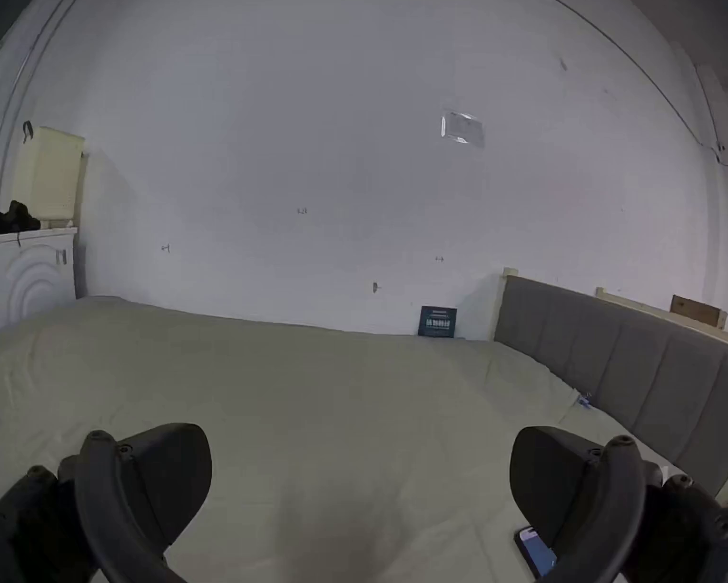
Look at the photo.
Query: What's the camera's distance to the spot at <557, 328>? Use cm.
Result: Roughly 74.5 cm.
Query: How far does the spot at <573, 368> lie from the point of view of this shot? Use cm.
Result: Roughly 63.8 cm.
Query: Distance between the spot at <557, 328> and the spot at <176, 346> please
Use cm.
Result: Roughly 121.0 cm.
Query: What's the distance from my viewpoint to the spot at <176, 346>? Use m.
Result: Roughly 0.677 m.
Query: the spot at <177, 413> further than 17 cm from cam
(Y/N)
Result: Y.
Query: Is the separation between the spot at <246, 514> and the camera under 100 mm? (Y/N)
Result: N.
